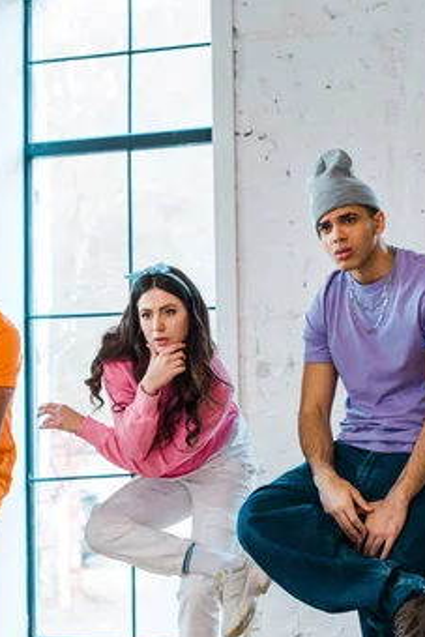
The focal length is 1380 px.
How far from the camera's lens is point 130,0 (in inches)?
217

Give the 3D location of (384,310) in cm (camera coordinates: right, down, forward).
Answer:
(42, -2, 336)

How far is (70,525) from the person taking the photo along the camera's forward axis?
214 inches

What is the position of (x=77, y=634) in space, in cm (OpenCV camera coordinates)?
(-53, 124, 537)

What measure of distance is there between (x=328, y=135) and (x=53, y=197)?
4.10ft

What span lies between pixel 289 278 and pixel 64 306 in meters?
1.05

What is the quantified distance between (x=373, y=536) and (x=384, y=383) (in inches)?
15.3

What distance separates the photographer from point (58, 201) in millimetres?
5565

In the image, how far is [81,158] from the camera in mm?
5541

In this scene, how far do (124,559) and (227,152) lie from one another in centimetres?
184

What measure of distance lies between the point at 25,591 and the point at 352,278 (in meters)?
2.55

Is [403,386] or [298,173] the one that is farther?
[298,173]

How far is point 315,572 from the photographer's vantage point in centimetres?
318

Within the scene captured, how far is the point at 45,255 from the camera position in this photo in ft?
18.2

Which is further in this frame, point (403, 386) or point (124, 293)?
point (124, 293)

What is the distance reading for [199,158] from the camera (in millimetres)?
5353

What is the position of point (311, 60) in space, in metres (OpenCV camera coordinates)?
(0.36, -0.92, 4.97)

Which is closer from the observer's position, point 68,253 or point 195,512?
point 195,512

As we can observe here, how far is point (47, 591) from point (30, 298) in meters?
1.17

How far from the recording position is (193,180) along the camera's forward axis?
535cm

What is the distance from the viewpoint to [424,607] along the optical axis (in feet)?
9.83
